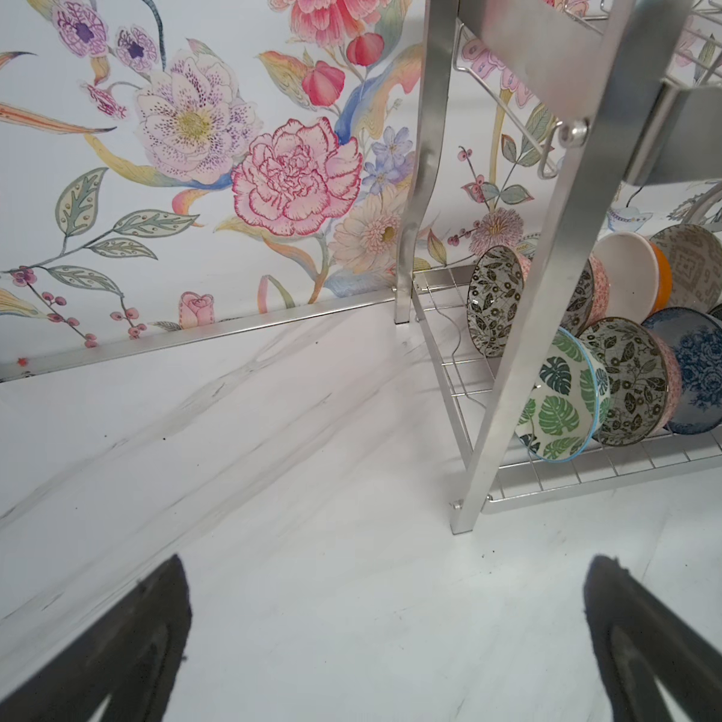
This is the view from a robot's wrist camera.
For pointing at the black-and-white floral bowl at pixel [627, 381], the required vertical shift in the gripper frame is down.
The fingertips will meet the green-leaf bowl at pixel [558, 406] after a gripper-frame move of 17 cm right, 14 cm down and 27 cm forward.
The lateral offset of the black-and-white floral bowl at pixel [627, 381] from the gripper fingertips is 22 cm right.
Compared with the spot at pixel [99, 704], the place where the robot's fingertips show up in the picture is higher.
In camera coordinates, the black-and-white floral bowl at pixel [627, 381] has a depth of 37 cm.
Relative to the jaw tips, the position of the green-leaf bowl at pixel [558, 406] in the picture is higher.
